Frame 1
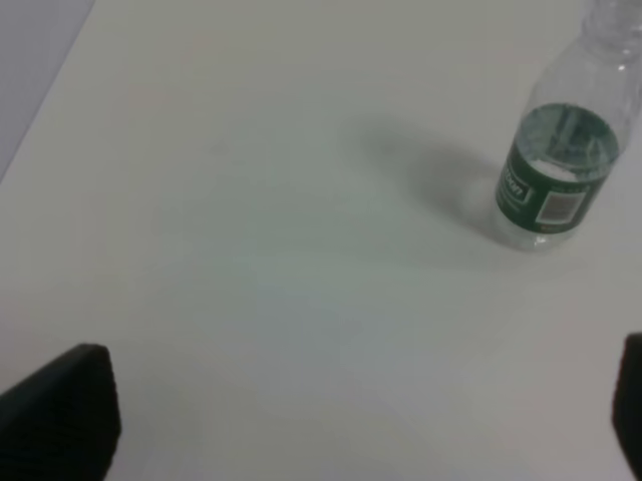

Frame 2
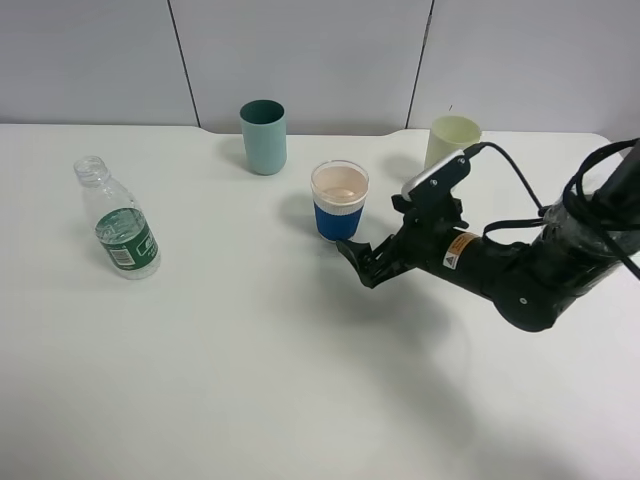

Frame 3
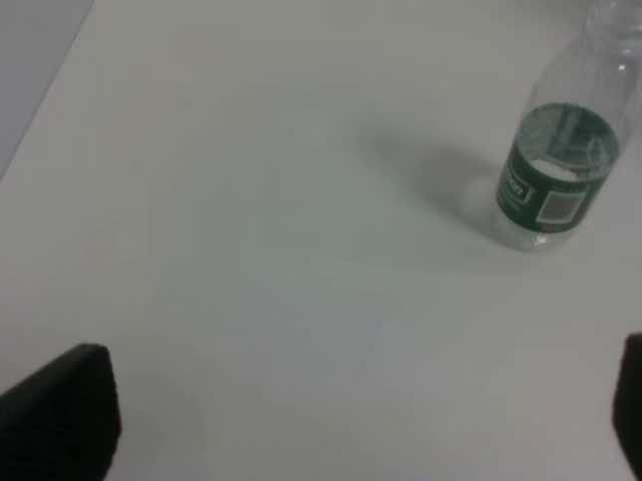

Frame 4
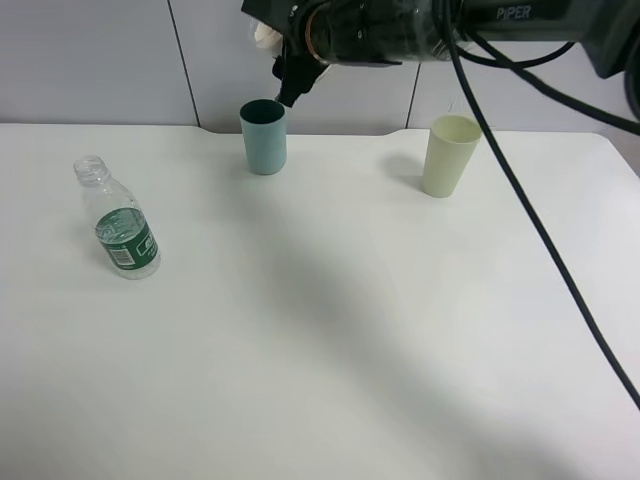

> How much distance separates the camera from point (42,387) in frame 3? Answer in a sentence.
In camera coordinates, point (42,387) in frame 3 has a depth of 10.5 centimetres.
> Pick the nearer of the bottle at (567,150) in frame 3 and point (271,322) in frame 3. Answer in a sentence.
Looking at the bottle at (567,150) in frame 3 and point (271,322) in frame 3, the camera sits closer to the bottle at (567,150) in frame 3.
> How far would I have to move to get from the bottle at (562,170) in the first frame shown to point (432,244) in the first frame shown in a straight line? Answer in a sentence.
Taking depth into account, the bottle at (562,170) in the first frame shown and point (432,244) in the first frame shown are 11.1 centimetres apart.
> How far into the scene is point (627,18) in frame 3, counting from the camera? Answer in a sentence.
The distance between the camera and point (627,18) in frame 3 comes out to 30.2 centimetres.
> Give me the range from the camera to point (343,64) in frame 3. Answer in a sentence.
Point (343,64) in frame 3 has a depth from the camera of 56.4 centimetres.
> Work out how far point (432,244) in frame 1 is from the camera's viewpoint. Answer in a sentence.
The camera depth at point (432,244) in frame 1 is 44.4 centimetres.
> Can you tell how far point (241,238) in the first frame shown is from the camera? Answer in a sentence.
Point (241,238) in the first frame shown appears at a camera distance of 45.1 centimetres.
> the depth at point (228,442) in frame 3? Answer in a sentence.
The distance between the camera and point (228,442) in frame 3 comes out to 36.0 centimetres.
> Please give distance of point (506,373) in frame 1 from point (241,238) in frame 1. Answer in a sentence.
A straight line from point (506,373) in frame 1 to point (241,238) in frame 1 would be 20.6 centimetres long.
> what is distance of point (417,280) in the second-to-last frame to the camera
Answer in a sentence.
From where the picture was taken, point (417,280) in the second-to-last frame is about 42.6 centimetres away.
